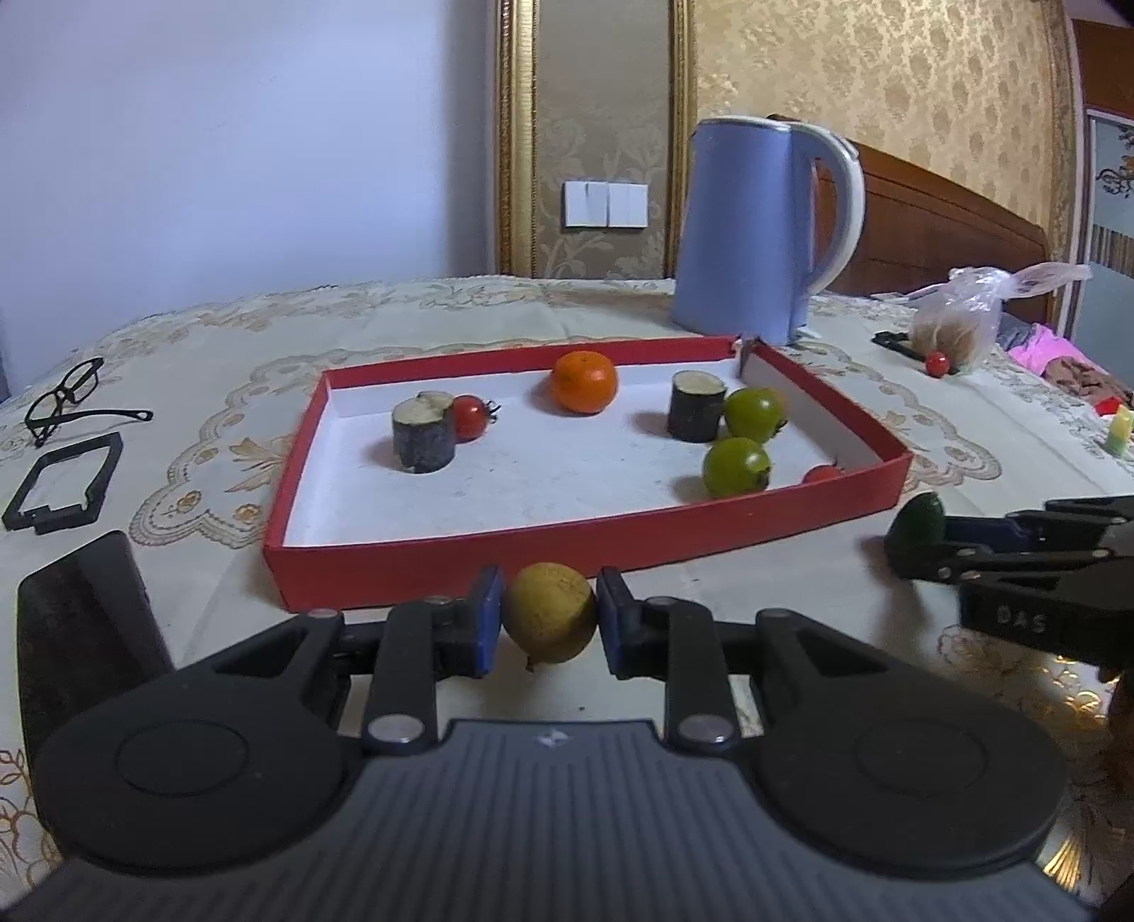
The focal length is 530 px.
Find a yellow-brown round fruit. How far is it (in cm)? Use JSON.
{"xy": [550, 611], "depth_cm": 13.2}
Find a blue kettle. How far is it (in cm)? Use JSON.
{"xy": [752, 226], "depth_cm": 45.0}
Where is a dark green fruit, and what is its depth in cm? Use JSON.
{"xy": [917, 524], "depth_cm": 20.1}
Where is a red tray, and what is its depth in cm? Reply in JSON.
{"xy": [568, 547], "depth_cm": 19.8}
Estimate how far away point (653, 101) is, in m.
0.877
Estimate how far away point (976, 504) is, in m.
0.254
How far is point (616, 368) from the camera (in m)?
0.377
